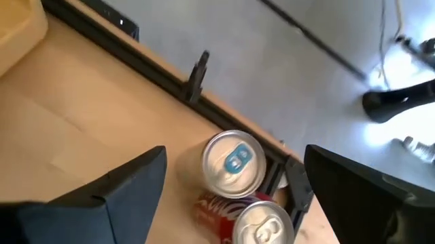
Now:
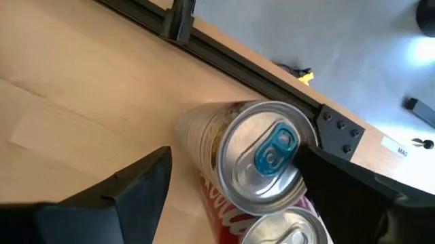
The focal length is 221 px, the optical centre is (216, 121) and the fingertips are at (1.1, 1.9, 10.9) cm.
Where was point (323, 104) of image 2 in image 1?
[289, 155]
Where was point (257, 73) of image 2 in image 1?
[239, 127]
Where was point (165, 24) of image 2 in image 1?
[183, 91]
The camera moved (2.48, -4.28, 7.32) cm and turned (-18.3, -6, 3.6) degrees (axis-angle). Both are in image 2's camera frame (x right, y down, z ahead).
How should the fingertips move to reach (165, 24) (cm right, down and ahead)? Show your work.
Same point in image 1: (183, 91)
Lens distortion: small
Without the rotation = (183, 91) rotated by (18.3, 6, -3.6) degrees = (200, 16)
Parallax in x = 200 − 165 = 35 px
Pixels from centre = 200 − 216 = -16 px
Depth = (focal length × move right − pixels from centre × move ahead) ÷ parallax = (221 × 2.48 − (-16) × 7.32) ÷ 35 = (548.08 − (-117.12)) ÷ 35 = 665.2 ÷ 35 = 19.0 cm
Right of the camera ≈ -4.4 cm
Down from the camera ≈ -8.5 cm
From the fingertips = (right, down, depth) − fingertips = (-4.4, -8.5, 19.0) − (1.1, 1.9, 10.9) = (-5.5, -10.4, 8.1) cm
Between the fingers? no
